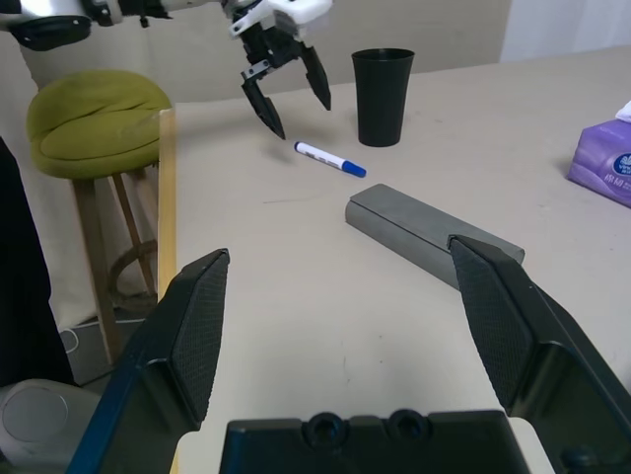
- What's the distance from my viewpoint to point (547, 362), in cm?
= 8
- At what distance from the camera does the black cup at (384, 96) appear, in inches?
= 20
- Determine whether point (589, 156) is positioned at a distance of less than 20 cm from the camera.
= No.
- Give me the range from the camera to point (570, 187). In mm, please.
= 437
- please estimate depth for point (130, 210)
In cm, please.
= 118
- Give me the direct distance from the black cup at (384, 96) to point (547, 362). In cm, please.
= 49
